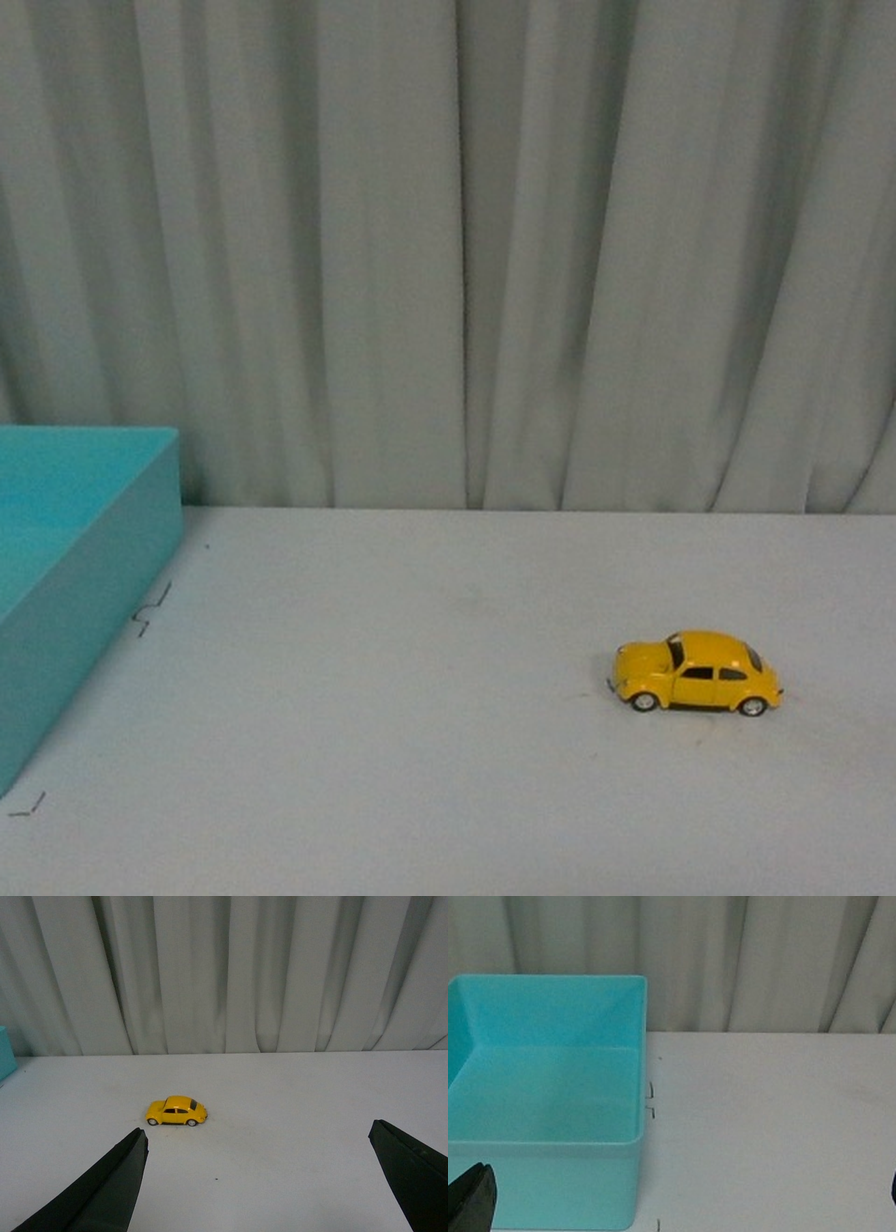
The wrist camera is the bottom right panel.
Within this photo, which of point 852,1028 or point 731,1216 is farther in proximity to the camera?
point 852,1028

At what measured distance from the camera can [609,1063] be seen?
624mm

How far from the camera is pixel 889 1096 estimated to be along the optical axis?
600 mm

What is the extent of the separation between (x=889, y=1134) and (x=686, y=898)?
34.3 centimetres

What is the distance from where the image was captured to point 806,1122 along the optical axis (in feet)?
1.781

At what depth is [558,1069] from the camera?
0.608 meters

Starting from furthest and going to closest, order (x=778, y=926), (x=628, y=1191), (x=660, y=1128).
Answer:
(x=778, y=926) > (x=660, y=1128) > (x=628, y=1191)

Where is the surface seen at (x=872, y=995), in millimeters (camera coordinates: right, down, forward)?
(261, -91, 665)

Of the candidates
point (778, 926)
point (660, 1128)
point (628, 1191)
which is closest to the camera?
point (628, 1191)

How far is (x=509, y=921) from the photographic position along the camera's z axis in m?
0.581

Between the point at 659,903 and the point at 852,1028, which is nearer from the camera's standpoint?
the point at 659,903

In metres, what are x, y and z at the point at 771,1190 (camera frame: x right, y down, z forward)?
(0.088, 0.113, 0.449)

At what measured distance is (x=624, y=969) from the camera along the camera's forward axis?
2.047 feet

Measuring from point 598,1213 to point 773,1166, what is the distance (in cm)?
17.9

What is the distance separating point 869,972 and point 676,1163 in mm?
366

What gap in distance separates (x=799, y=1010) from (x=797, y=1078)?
9.5 cm

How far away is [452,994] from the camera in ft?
1.874

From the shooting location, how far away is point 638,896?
58.1 centimetres

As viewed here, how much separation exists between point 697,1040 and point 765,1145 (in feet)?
0.786

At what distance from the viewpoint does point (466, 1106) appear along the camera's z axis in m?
0.533

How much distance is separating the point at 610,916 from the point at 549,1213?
359 millimetres

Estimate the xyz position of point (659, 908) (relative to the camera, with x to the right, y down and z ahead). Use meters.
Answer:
(-0.016, -0.183, 0.582)

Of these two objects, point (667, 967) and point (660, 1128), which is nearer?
point (660, 1128)
